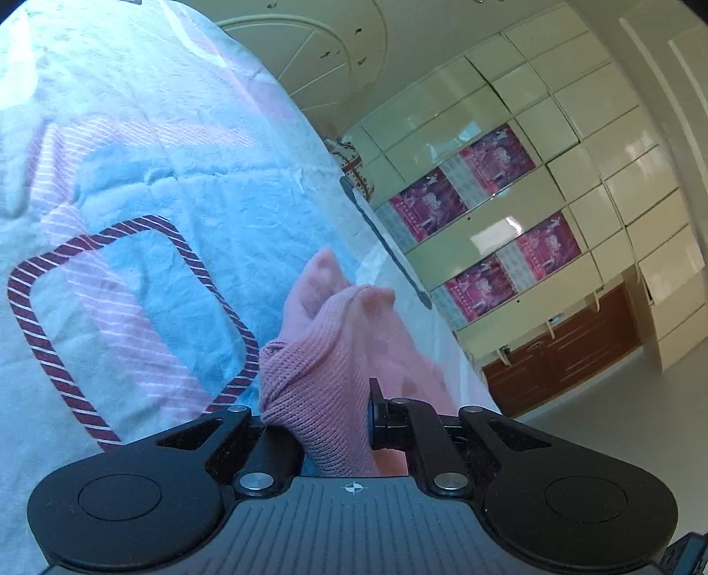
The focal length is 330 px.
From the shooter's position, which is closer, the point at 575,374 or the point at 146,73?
the point at 146,73

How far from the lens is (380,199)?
228.6 centimetres

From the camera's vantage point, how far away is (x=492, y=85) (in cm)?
178.0

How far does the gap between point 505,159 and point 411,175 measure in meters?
0.695

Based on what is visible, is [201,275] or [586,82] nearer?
[201,275]

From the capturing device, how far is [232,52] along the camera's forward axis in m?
0.323

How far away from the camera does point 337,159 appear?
141.2 cm

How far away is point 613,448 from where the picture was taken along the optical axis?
2112mm

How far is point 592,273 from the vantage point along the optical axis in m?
2.126

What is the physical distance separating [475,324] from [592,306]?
1.273 meters

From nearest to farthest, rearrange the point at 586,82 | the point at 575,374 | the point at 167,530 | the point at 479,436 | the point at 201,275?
the point at 167,530
the point at 479,436
the point at 201,275
the point at 586,82
the point at 575,374

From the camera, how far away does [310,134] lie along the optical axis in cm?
42.6

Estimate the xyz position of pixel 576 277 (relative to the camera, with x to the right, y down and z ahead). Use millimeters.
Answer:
(1733, -240, 2177)

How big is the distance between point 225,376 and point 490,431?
10.4 centimetres

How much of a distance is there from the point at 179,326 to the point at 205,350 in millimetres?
15

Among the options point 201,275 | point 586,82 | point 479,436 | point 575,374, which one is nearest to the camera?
point 479,436

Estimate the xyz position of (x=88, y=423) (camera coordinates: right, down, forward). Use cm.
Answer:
(-8.1, 3.5, 7.2)

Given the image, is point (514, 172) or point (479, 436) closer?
point (479, 436)

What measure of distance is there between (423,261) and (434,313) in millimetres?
1997

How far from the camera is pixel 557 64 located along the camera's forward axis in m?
1.555

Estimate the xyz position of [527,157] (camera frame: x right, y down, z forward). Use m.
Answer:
(1.212, -1.060, 1.937)

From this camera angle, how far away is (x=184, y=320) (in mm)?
126

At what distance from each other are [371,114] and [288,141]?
2.087 metres
